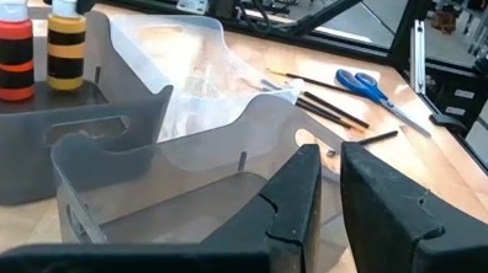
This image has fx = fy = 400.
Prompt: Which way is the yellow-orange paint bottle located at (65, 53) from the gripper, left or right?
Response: left

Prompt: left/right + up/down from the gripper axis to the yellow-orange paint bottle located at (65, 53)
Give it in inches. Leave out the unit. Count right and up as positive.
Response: -9.5, -1.9

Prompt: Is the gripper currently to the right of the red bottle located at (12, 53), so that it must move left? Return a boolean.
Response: true

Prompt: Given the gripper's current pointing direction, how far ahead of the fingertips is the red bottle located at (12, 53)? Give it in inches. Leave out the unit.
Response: 10.2

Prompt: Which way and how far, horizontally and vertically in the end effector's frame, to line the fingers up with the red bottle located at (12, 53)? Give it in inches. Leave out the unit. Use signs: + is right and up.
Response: -10.7, -1.5

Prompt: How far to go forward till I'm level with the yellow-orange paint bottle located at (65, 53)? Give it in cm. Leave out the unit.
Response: 29.7

